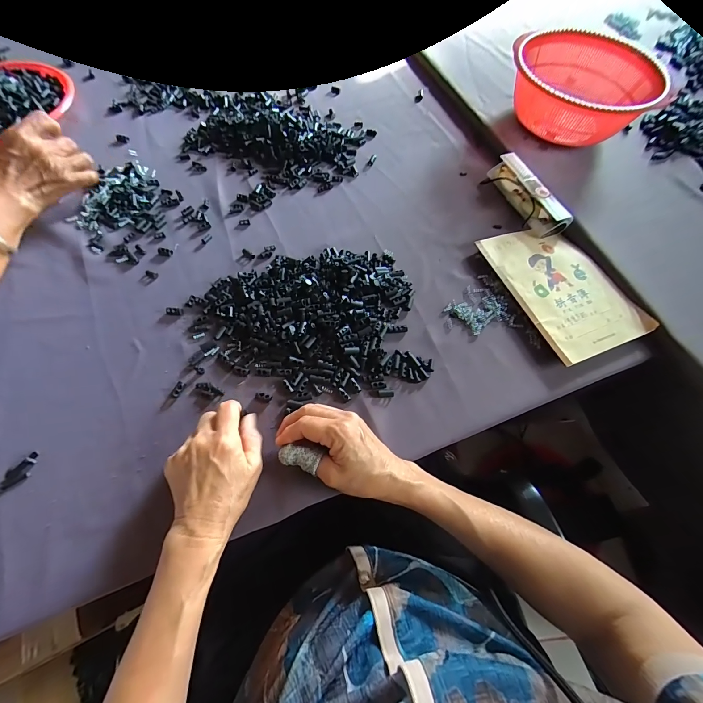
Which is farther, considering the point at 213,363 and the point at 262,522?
the point at 213,363

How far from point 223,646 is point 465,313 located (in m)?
0.49

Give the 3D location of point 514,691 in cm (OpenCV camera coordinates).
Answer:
(10.3, 21.4, 20.2)

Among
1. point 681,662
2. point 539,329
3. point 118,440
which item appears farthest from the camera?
point 539,329

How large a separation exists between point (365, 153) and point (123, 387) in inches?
20.37

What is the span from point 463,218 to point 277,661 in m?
0.58

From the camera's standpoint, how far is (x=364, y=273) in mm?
430

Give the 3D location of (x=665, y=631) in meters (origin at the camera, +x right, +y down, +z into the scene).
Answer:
(0.242, 0.215, 0.247)

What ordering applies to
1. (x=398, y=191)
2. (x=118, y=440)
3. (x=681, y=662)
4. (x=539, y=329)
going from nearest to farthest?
(x=681, y=662) < (x=118, y=440) < (x=539, y=329) < (x=398, y=191)

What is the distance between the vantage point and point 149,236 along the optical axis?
469 millimetres

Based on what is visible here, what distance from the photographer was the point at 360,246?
0.47 metres

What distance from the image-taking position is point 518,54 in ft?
1.72

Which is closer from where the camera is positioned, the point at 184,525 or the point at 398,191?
the point at 184,525

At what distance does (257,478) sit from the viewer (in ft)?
1.02

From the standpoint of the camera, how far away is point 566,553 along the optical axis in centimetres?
27.7

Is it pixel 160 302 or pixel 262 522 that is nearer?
pixel 262 522

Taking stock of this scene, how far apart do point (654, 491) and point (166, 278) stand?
0.83 meters

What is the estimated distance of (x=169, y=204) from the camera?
0.49 meters

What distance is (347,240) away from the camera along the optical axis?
0.48 meters

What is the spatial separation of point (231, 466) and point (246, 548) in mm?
185

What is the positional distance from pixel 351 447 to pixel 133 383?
27.4 centimetres

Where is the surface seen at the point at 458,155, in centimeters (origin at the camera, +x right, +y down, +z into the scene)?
(19.0, -34.7, 56.8)

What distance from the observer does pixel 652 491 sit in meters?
0.54
